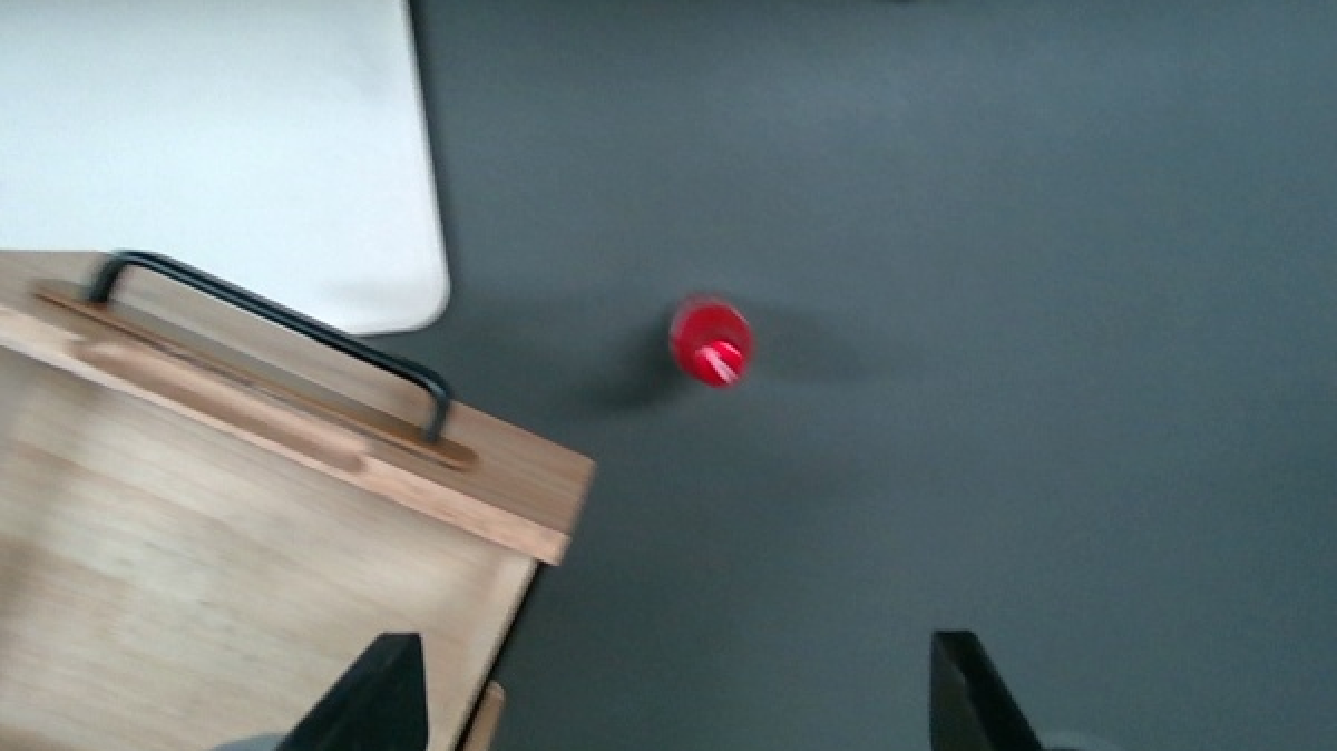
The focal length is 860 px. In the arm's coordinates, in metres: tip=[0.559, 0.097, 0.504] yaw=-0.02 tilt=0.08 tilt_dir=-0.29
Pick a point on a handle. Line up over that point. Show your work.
Handle: at (121, 261)
Where the gripper would land: (664, 322)
Offset right in the picture ≈ -0.246 m
Offset up in the picture ≈ 0.066 m
Picture right, in the arm's axes = (cos(yaw), sin(yaw)) = (cos(-0.02), sin(-0.02)) = (1.000, -0.020)
Picture up, in the arm's axes = (-sin(yaw), cos(yaw)) = (0.020, 1.000)
Move = offset right · picture right + offset up · picture up = -0.246 · (1.000, -0.020) + 0.066 · (0.020, 1.000) = (-0.245, 0.071) m
Target = tip + move = (0.559, 0.097) + (-0.245, 0.071) = (0.314, 0.168) m
Distance to move = √((-0.245)² + 0.071²) = 0.255 m
Already lined up (within 0.02 m)? 0.255 ≥ 0.02, so no
